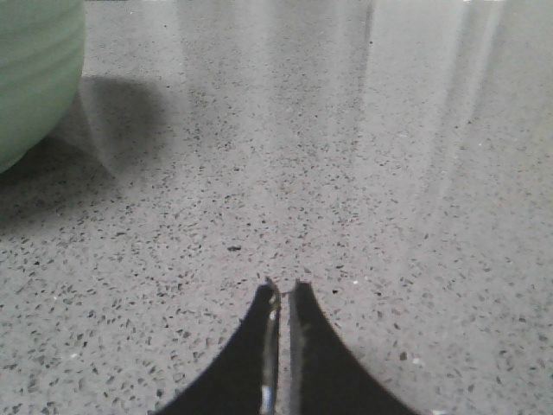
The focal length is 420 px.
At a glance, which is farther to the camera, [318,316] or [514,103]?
[514,103]

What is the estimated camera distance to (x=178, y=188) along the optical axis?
8.97 inches

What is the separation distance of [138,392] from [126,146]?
16.5 cm

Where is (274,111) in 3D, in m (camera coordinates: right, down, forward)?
(-0.004, -0.062, 0.303)

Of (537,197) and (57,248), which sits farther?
(537,197)

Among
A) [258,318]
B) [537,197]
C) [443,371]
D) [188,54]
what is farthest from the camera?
[188,54]

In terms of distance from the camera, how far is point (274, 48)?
415 mm

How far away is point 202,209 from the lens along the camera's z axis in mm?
213

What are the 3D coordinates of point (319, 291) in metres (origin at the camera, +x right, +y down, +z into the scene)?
(0.016, 0.038, 0.170)

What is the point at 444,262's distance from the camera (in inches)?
7.24

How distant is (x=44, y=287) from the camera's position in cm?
17.2

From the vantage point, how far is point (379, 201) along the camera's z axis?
219 millimetres

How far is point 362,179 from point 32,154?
0.195 meters

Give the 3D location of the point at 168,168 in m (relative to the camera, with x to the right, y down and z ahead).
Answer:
(-0.064, -0.017, 0.243)

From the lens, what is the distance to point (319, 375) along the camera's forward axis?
0.073m

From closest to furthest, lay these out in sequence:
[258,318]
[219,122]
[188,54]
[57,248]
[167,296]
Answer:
1. [258,318]
2. [167,296]
3. [57,248]
4. [219,122]
5. [188,54]

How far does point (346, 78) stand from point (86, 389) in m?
0.295

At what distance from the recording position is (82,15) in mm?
223

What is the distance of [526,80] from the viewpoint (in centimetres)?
34.7

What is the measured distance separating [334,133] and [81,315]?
0.182 m

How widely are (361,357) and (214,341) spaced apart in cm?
5.2

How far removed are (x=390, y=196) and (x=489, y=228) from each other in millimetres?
48
